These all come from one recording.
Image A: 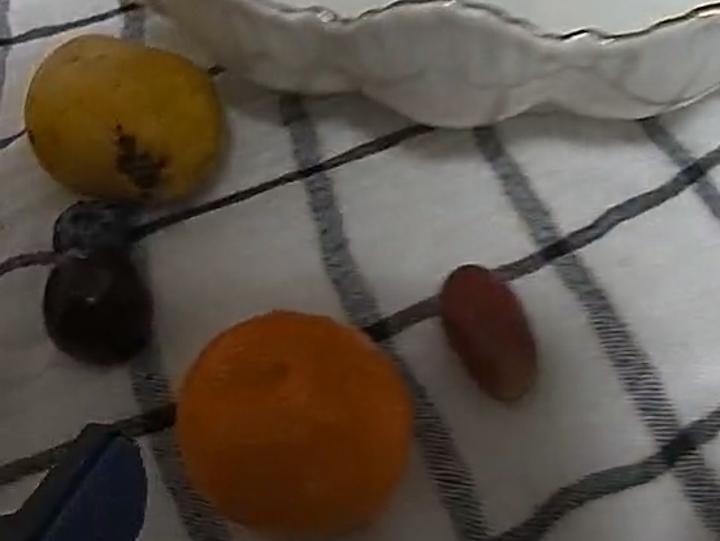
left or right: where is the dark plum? left
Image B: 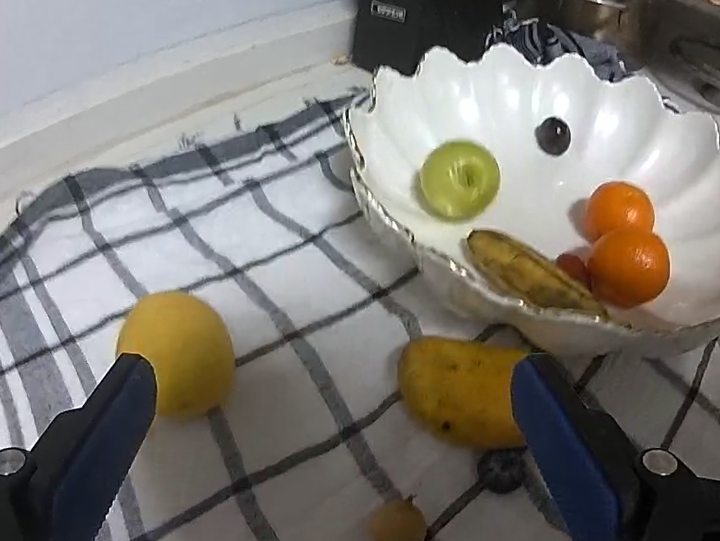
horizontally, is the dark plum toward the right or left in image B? right
